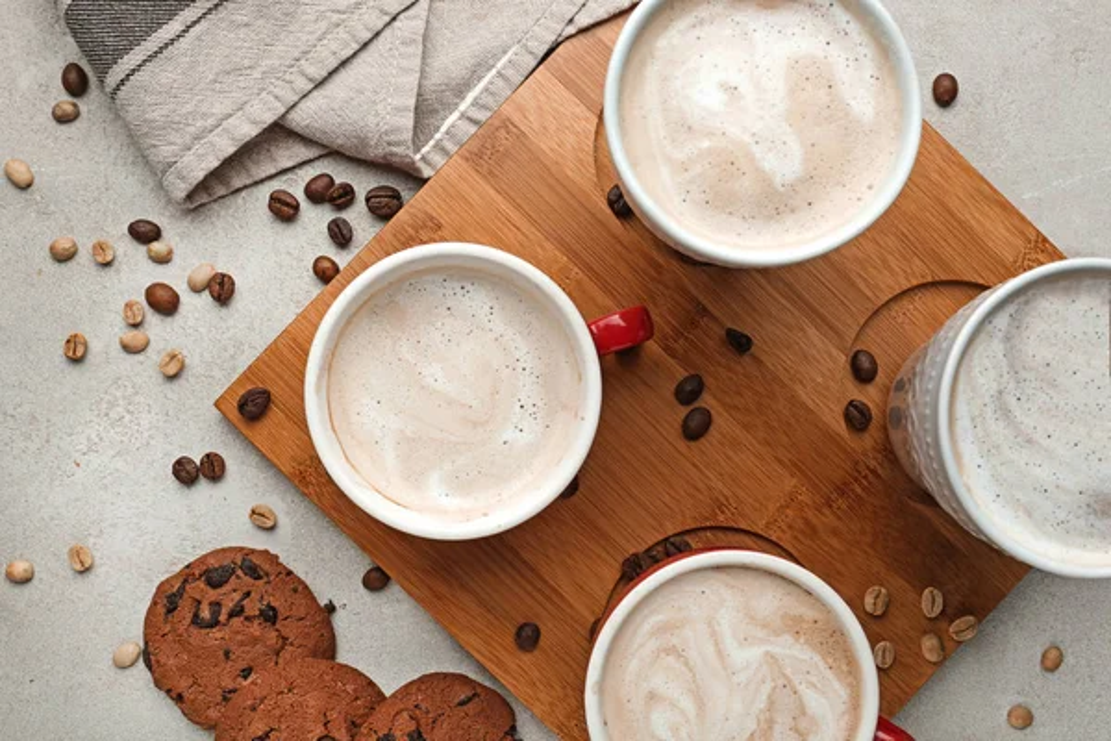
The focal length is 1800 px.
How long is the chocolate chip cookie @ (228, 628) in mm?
approx. 62 mm

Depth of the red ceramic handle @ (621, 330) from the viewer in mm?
approx. 551 mm

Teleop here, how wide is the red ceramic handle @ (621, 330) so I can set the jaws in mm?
approx. 12 mm

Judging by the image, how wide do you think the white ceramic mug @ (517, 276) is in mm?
approx. 90 mm

